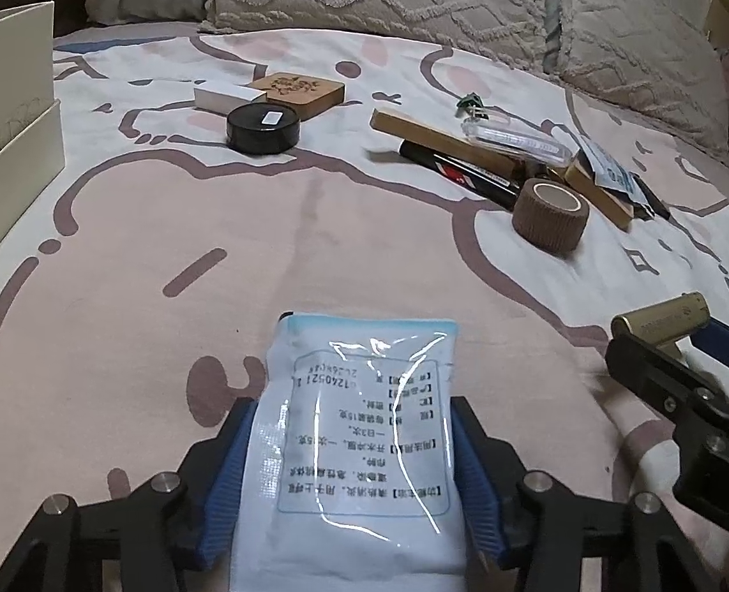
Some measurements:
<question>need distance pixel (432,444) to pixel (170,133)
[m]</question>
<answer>~0.251 m</answer>
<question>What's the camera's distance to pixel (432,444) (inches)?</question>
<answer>~4.1 in</answer>
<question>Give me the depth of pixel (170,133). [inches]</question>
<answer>~9.1 in</answer>
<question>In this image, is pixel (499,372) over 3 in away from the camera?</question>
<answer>yes</answer>
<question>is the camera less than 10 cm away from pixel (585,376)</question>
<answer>no</answer>
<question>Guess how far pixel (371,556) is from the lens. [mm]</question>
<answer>~83 mm</answer>
